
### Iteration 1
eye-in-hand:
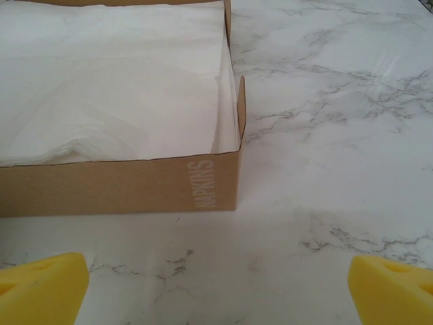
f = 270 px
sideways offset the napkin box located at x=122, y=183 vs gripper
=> 4.9 cm to the left

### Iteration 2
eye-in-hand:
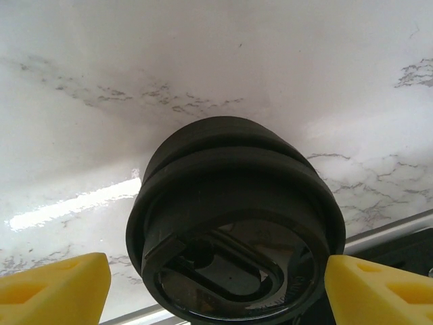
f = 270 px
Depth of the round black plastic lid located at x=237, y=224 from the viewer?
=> 8.2 cm

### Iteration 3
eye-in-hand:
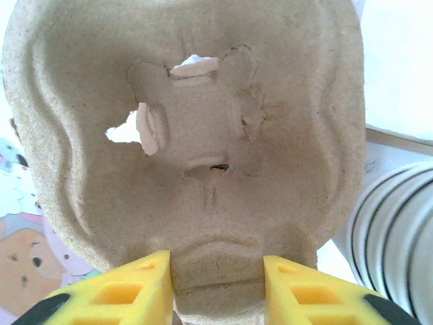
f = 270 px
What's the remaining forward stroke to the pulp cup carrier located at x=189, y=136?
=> 4.6 cm

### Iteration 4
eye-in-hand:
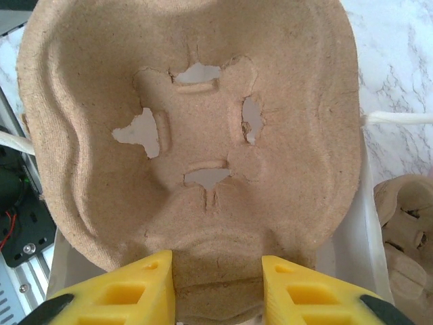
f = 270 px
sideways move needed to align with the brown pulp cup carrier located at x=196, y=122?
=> 1.0 cm to the left

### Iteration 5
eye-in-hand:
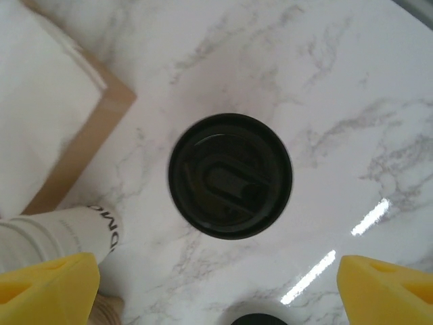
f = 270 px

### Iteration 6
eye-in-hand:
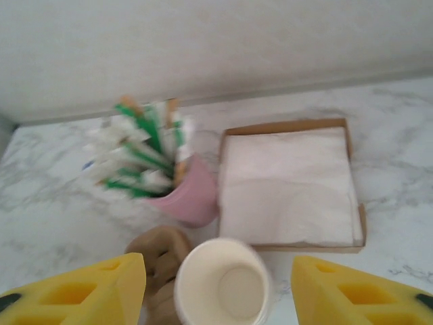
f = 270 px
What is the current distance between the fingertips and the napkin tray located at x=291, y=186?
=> 34.8 cm
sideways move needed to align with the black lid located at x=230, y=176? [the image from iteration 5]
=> 0.8 cm to the right
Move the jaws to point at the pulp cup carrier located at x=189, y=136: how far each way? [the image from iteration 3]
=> 1.3 cm to the left, 3.1 cm up
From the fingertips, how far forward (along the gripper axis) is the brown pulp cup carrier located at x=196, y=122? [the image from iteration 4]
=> 4.9 cm
